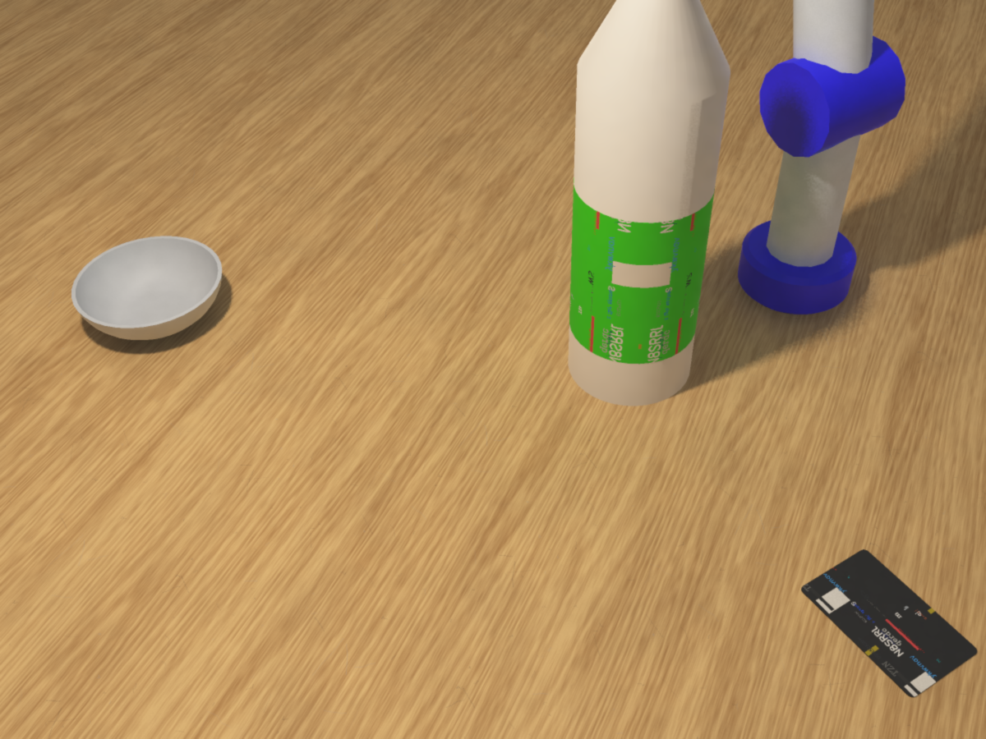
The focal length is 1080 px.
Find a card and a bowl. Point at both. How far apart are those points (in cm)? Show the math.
Card: at (889, 622), depth ≈ 62.0 cm
Bowl: at (148, 287), depth ≈ 85.7 cm
Gap in the image plane ≈ 54.1 cm
Depth gap = 85.7 - 62.0 = 23.7 cm
Total distance = √(gap in the image plane² + depth gap²) = √(54.1² + 23.7²) = 59.1 cm
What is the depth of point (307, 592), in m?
0.647
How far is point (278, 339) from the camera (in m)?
0.815
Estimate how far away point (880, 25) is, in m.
1.165
